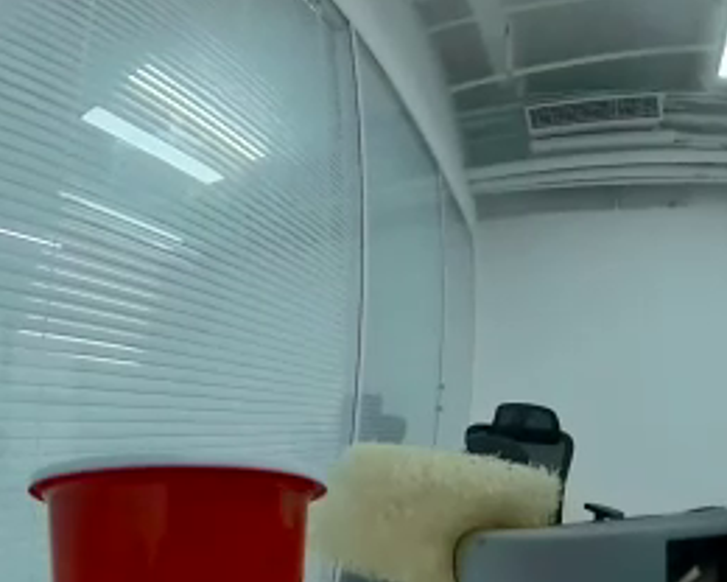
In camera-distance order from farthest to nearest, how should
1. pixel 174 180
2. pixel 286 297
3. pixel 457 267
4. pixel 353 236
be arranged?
pixel 457 267
pixel 353 236
pixel 286 297
pixel 174 180

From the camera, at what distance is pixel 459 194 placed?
9.749 ft

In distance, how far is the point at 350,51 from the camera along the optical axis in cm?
145.9

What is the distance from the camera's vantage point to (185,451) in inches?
22.37

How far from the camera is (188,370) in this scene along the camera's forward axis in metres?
0.60

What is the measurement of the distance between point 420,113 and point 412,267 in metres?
0.89

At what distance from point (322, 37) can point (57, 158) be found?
1043 mm

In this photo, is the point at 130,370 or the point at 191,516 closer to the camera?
the point at 191,516

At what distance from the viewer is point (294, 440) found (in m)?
0.87

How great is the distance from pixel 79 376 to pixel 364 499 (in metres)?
0.42

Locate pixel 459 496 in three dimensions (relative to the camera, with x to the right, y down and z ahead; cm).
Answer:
(3.8, 6.9, 14.6)

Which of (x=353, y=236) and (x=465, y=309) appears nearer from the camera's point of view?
(x=353, y=236)

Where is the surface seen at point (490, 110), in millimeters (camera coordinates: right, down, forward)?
(972, -1308, 3341)

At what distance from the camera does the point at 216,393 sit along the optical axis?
25.57 inches

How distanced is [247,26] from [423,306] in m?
1.27

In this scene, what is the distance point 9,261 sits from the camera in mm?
352

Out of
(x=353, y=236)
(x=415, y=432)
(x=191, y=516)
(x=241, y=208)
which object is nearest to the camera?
(x=191, y=516)

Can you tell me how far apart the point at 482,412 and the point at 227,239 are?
2.71 metres

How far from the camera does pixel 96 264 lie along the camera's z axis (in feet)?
1.51

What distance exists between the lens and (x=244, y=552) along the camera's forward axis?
6.1cm

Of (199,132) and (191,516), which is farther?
(199,132)

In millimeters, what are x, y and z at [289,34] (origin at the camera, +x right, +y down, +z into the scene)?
(-135, -651, 1060)

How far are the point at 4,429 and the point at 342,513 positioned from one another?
1.306 ft
